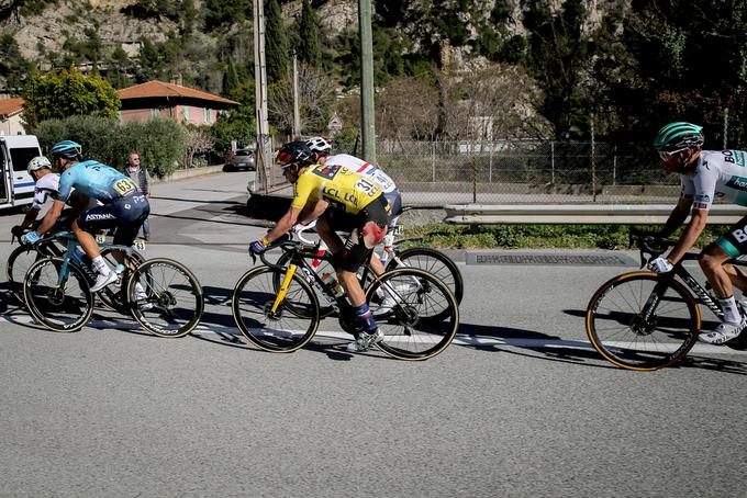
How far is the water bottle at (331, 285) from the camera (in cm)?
565.0
